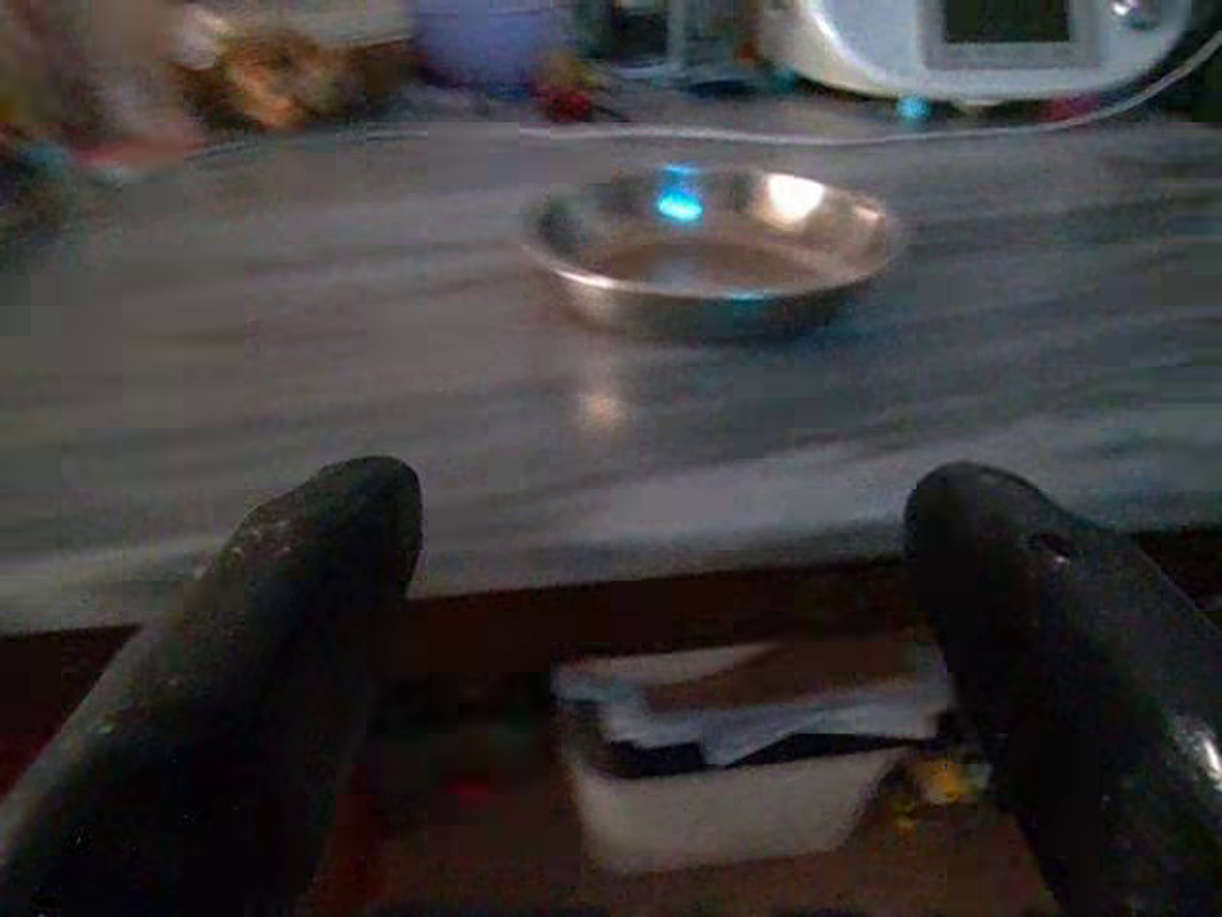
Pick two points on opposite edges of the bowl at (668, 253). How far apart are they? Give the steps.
Real size ≈ 12.8 cm
Edges: (531, 253), (894, 253)
Size in the image = 894 − 531 = 363 px
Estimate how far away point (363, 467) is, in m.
0.094
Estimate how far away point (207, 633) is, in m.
0.062
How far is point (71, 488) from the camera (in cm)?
19.4
